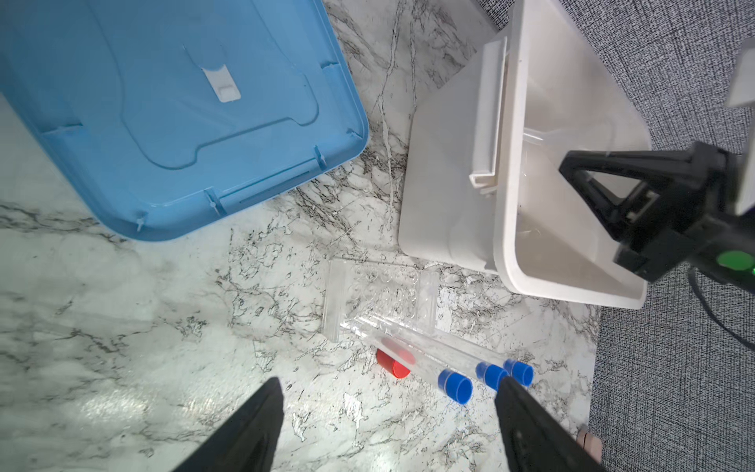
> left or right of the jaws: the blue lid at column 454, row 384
From what I can see, right.
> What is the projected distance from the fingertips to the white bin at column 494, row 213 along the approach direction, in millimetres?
126mm along the approach axis.
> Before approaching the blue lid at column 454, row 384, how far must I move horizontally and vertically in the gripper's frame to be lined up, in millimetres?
The alignment correction needed for the blue lid at column 454, row 384 in the end effector's frame is 45mm to the right and 65mm down.
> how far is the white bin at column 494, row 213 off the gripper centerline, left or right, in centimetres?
8.3cm to the right to line up with the white bin at column 494, row 213.
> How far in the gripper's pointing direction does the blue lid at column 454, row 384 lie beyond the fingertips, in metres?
Approximately 0.052m.
